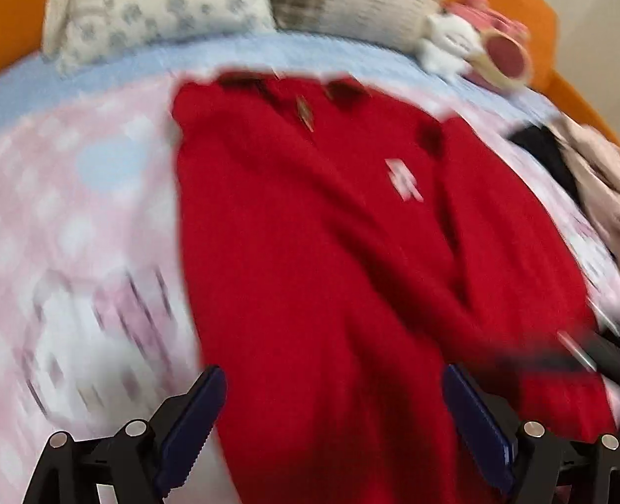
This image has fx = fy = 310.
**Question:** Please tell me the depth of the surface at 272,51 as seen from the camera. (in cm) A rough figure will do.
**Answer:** roughly 44cm

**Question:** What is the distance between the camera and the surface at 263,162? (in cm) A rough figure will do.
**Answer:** roughly 24cm

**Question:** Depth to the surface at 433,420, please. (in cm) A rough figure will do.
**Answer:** roughly 16cm

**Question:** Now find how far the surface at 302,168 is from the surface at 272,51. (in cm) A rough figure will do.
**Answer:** roughly 34cm

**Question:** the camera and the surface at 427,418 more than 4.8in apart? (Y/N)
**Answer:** Y

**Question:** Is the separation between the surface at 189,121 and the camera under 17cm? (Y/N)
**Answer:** N

